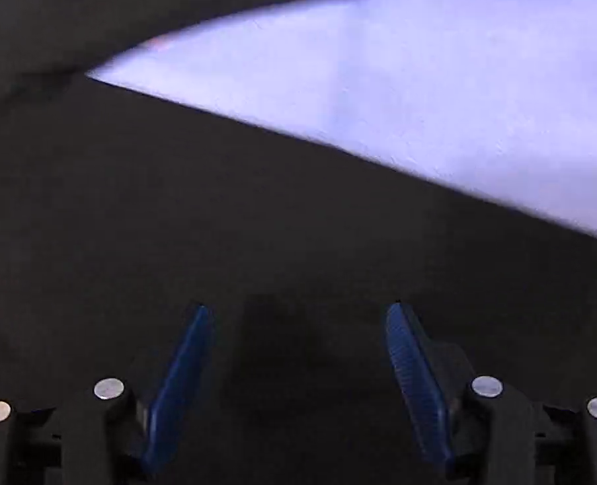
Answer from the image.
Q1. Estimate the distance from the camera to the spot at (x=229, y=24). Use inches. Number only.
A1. 8.8

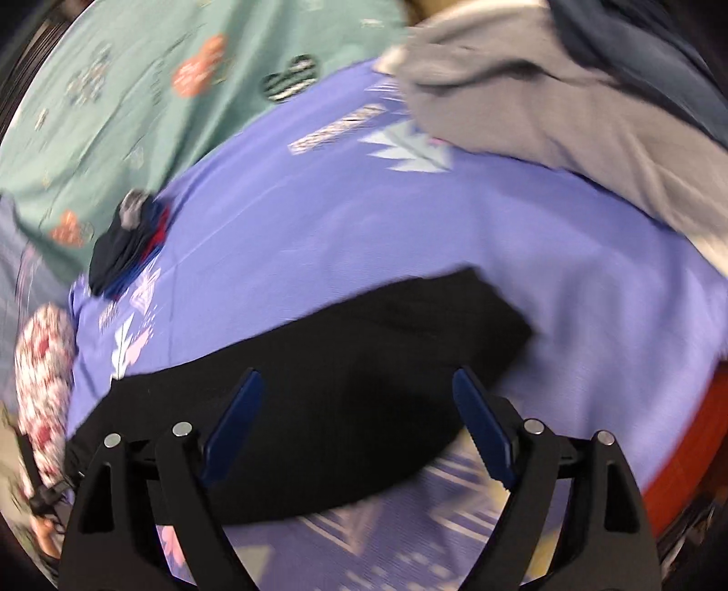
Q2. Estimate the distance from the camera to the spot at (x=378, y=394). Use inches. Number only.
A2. 6.9

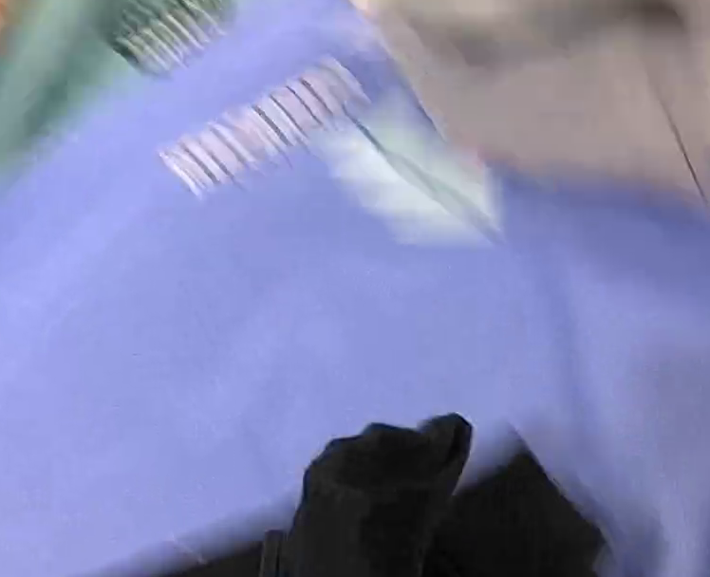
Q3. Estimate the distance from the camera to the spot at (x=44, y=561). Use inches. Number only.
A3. 10.4

